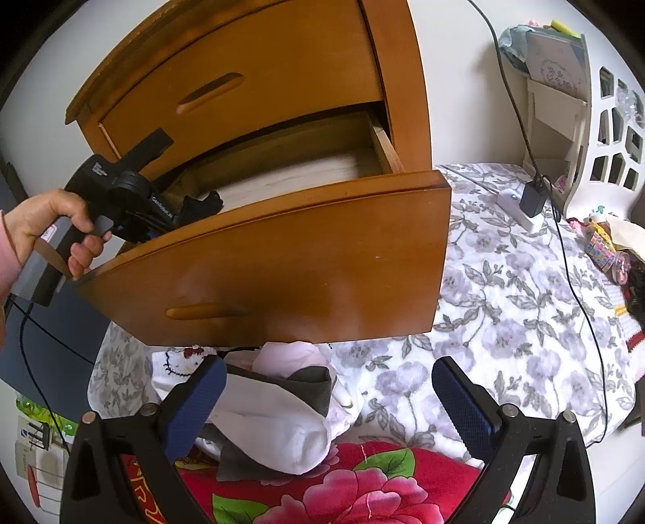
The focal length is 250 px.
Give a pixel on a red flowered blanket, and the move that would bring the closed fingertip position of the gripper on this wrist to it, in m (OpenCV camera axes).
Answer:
(342, 491), offset (0.010, 0.108, -0.001)

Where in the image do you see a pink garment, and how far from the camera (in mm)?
(290, 355), 218 mm

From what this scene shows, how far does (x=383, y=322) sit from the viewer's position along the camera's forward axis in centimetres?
19.2

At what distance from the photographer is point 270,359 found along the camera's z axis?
21.4 centimetres

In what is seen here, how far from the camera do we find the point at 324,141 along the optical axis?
35.5 centimetres

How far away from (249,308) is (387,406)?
0.22 meters

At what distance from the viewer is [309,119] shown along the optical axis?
1.081 feet

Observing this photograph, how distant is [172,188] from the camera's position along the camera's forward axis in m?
0.35

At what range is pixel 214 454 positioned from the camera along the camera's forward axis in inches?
7.10

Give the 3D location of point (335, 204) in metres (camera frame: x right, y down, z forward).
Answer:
(0.004, -0.036, 0.108)

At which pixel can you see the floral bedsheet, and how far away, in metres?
(504, 302), 0.312 metres

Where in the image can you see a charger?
(532, 198)

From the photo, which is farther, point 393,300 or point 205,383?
point 393,300

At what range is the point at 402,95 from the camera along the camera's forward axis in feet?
0.64

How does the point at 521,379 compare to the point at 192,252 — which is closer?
the point at 192,252

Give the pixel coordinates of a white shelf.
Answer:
(604, 120)

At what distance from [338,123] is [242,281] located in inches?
12.31

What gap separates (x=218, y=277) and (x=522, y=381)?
372 mm

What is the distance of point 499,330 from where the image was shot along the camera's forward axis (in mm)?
291

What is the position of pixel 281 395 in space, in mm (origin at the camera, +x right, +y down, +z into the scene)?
(-35, 86, 175)

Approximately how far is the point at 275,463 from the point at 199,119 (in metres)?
0.36

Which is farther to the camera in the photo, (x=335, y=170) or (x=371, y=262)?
(x=335, y=170)

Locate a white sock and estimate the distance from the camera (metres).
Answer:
(282, 427), 0.166 metres
